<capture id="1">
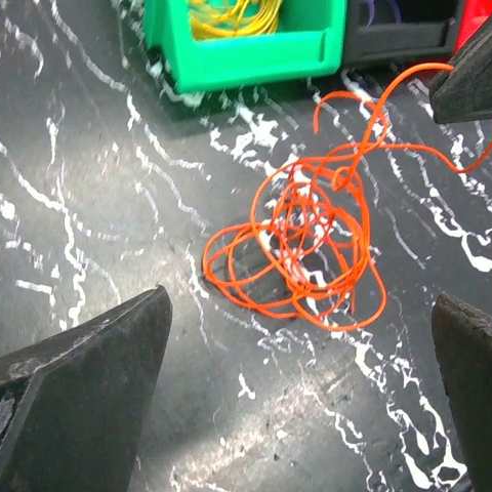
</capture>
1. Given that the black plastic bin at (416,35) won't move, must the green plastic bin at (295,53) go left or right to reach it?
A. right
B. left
A. right
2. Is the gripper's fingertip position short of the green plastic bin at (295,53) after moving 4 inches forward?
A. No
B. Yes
B. Yes
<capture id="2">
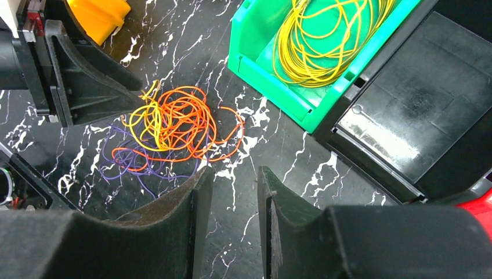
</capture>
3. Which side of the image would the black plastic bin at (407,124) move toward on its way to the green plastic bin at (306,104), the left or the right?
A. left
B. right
A. left
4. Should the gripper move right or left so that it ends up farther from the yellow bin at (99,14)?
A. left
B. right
B. right
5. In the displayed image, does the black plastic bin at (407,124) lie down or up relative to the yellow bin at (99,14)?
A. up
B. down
B. down
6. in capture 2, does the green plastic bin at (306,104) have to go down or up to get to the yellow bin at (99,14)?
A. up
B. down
A. up
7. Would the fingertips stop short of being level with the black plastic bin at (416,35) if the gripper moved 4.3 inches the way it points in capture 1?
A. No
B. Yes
B. Yes
